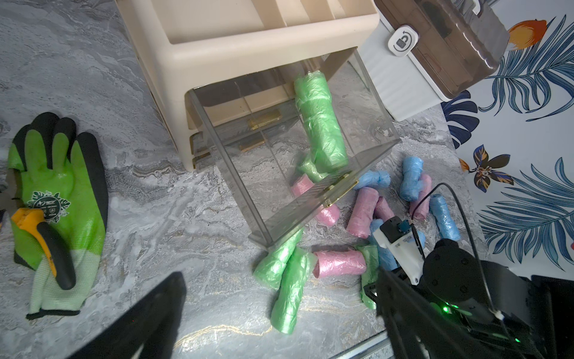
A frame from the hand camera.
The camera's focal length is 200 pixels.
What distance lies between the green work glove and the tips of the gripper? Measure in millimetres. 347 mm.
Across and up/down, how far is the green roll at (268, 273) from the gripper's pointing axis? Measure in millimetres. 23 mm left, 193 mm down.
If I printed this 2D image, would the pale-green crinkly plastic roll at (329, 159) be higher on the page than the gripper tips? Yes.
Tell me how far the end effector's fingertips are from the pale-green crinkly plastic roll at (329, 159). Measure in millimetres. 148 mm.
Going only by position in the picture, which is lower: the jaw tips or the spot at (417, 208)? The jaw tips.
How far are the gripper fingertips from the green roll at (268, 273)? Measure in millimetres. 247 mm.
